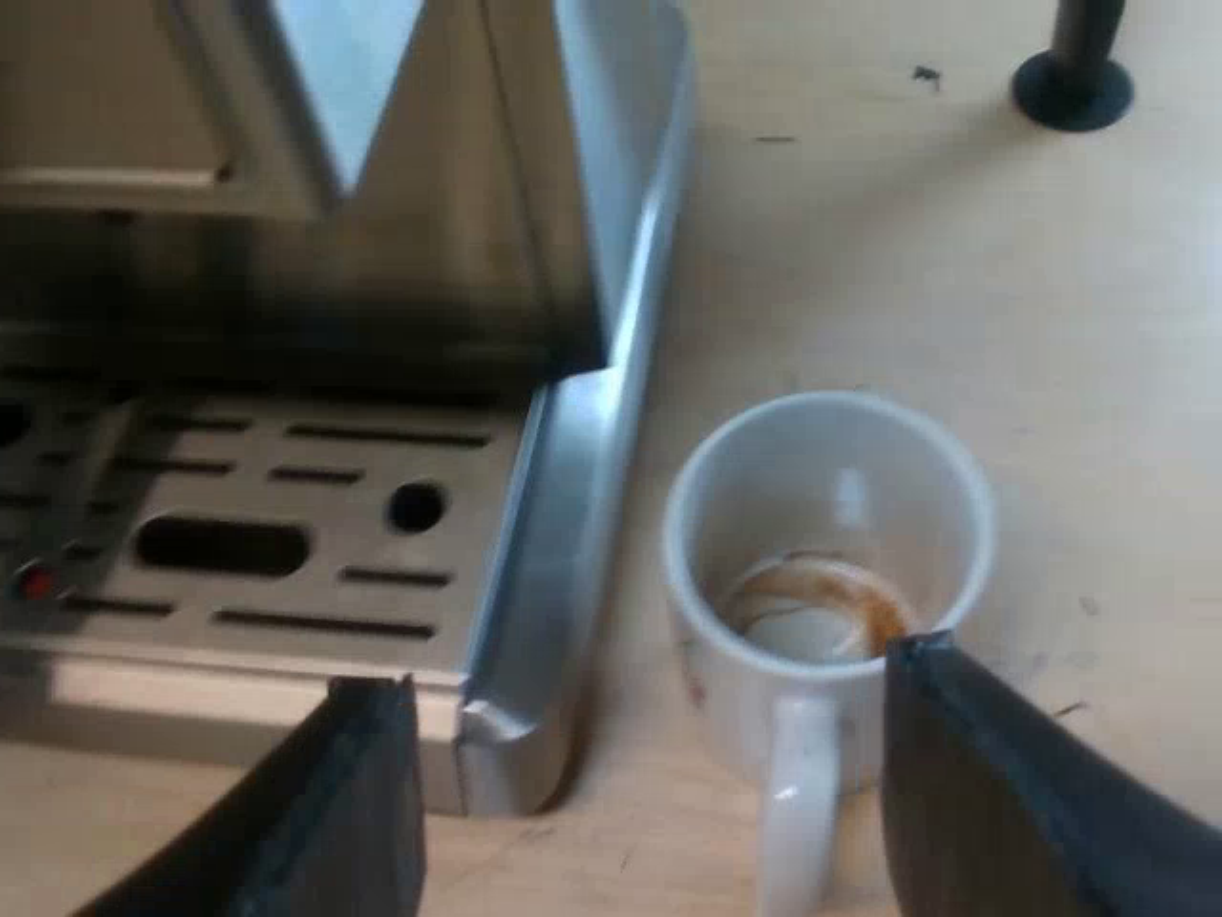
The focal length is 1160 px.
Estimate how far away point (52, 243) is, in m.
0.369
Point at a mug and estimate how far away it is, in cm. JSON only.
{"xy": [831, 516], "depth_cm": 35.5}
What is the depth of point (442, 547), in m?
0.348
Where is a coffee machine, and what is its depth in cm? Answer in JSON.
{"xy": [287, 535], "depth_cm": 36.2}
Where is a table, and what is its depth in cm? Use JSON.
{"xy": [955, 249], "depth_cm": 46.4}
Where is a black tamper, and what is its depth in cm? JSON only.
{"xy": [1074, 77], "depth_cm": 48.5}
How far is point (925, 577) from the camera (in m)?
0.341
